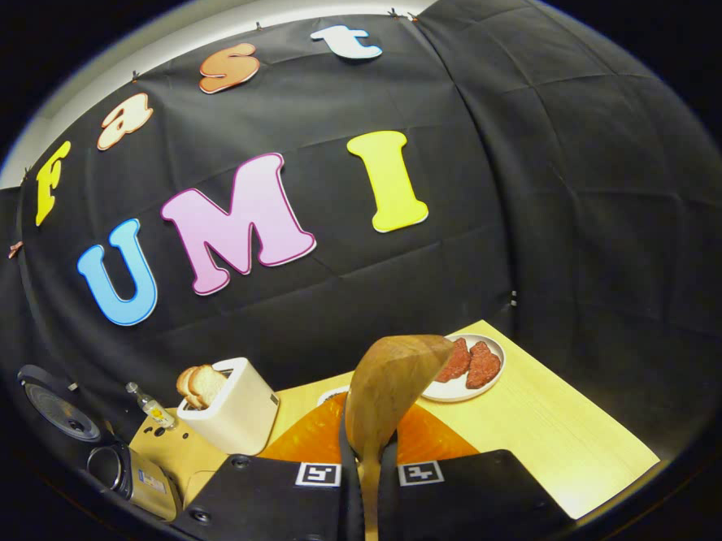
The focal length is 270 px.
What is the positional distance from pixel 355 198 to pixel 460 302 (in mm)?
460

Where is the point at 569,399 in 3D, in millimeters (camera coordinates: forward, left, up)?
(263, -333, -231)

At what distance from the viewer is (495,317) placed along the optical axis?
0.79 meters

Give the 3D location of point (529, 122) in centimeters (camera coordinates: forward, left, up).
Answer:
(50.0, -46.9, 48.1)

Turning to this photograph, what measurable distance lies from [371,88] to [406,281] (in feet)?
2.14

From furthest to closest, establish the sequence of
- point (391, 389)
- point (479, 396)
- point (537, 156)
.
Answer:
point (537, 156) > point (479, 396) > point (391, 389)

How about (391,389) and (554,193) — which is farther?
(554,193)

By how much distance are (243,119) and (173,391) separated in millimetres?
939

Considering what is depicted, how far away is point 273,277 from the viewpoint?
615mm

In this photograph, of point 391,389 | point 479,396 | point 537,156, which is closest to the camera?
point 391,389

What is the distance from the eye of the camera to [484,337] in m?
0.48

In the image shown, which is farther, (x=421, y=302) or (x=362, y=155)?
(x=421, y=302)

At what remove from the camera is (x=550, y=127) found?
17.86 inches

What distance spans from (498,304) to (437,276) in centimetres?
28.0

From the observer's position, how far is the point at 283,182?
58.2 centimetres

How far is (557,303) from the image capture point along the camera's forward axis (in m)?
0.64

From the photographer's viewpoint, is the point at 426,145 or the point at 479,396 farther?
the point at 426,145

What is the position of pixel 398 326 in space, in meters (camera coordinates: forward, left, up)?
(0.710, -0.106, -0.177)

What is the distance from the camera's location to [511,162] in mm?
625

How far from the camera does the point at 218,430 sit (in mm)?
327

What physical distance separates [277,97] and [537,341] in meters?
1.21

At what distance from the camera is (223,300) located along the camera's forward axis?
0.59 m

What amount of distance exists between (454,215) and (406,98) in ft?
1.43
